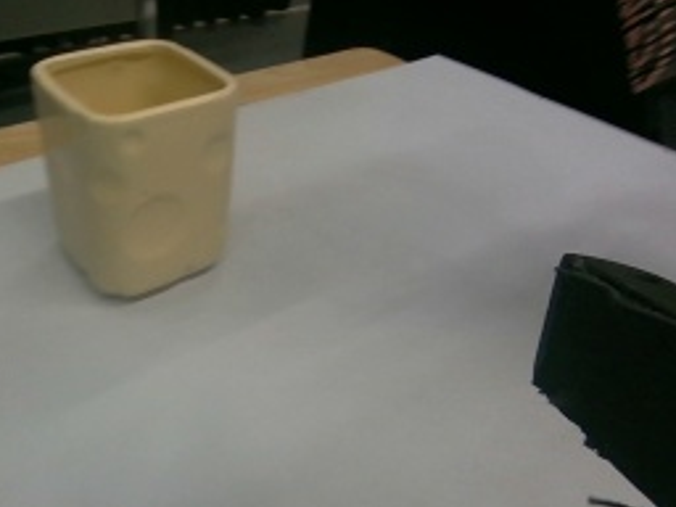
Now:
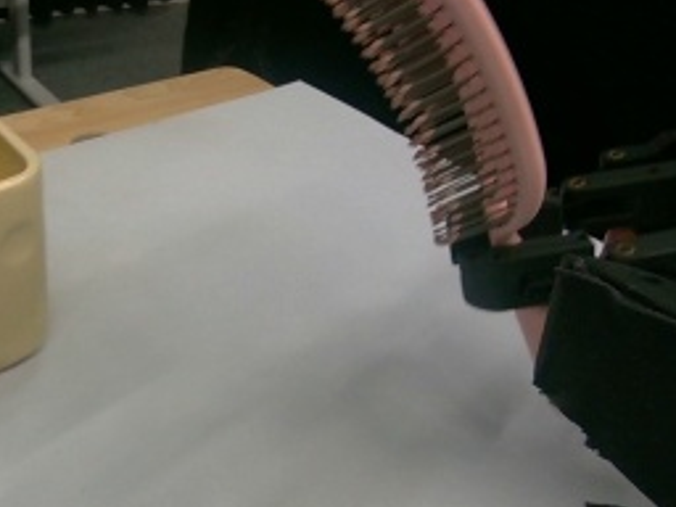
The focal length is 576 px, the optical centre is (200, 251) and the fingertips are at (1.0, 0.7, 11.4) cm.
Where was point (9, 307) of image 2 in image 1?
[202, 214]
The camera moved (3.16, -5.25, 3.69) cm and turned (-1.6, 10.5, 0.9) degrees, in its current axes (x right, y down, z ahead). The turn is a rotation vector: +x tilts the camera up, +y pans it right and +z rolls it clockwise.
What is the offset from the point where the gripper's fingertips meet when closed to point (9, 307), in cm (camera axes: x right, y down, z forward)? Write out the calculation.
Same point in image 1: (202, 214)
Lens distortion: small
Corrected for the turn = (202, 214) rotated by (1.6, -10.5, -0.9) degrees = (94, 198)
Parallax in y = 198 - 307 = -109 px
Pixels from centre = 198 - 251 = -53 px
Depth = (focal length * move down - pixels from centre * move ahead) / parallax = (576 * (-5.25) - (-53) * 3.69) / (-109) = (-3024 - (-195.57)) / (-109) = -2828.43 / (-109) = 25.9 cm
Right of the camera = (x - centre x) * depth / focal length = (9 - 200) * 25.9 / 576 = -8.6 cm
Down from the camera = (y - centre y) * depth / focal length = (307 - 251) * 25.9 / 576 = 2.5 cm
Offset = (right, down, depth) - fingertips = (-8.6, 2.5, 25.9) - (1.0, 0.7, 11.4) = (-9.6, 1.8, 14.5) cm
Would the fingertips close on that exact spot? no
